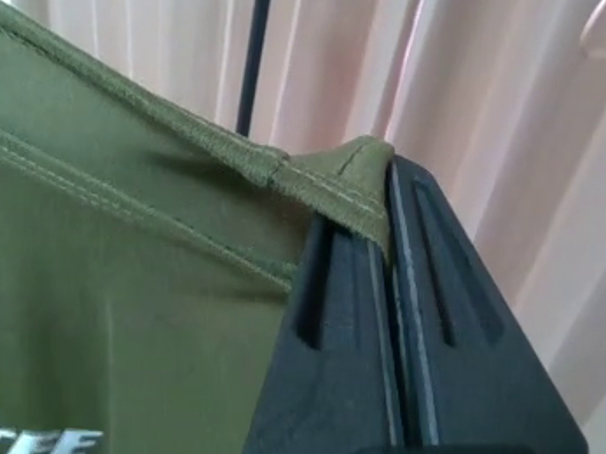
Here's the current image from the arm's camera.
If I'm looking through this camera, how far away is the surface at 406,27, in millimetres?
About 787 mm.
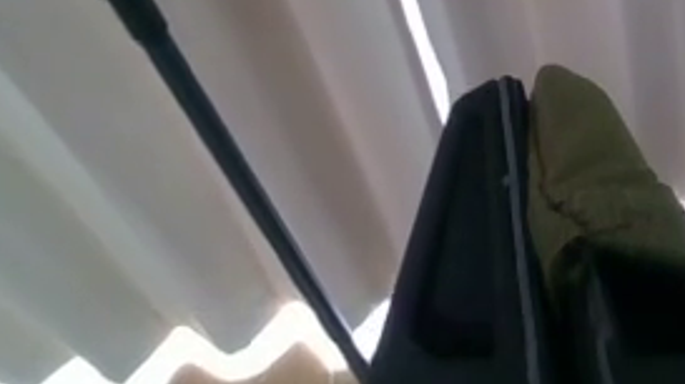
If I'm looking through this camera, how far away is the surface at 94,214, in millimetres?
About 1051 mm.
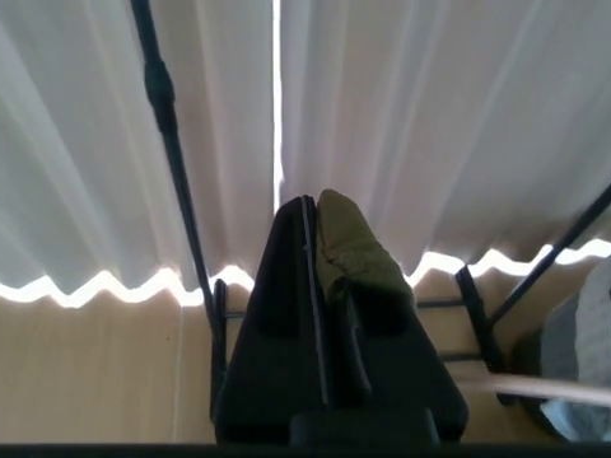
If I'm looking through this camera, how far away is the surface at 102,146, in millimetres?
About 789 mm.
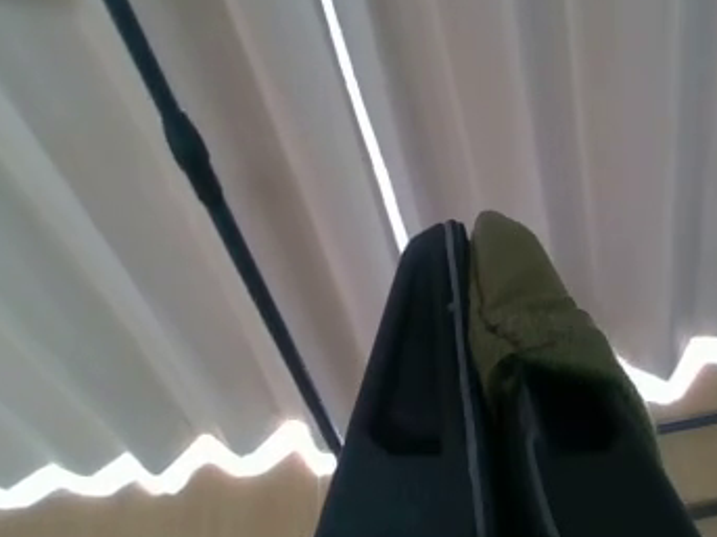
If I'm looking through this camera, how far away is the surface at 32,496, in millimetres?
About 1463 mm.
